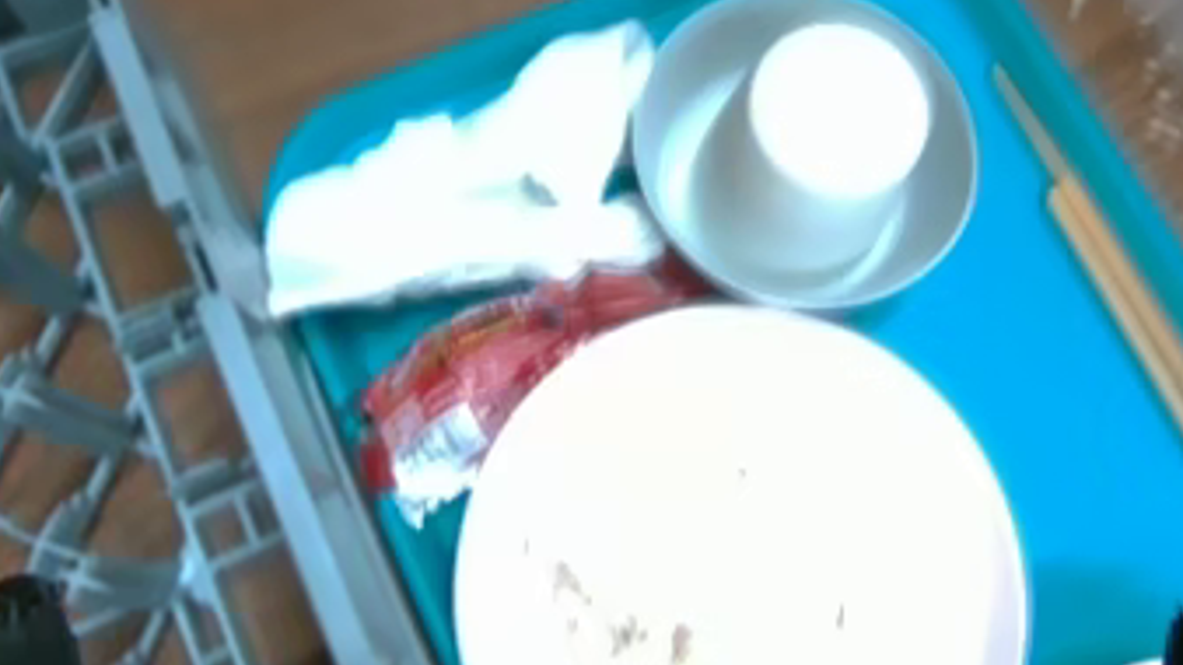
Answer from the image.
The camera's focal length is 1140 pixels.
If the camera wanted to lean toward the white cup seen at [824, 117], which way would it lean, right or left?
Right.
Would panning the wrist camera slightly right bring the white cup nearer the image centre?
Yes.
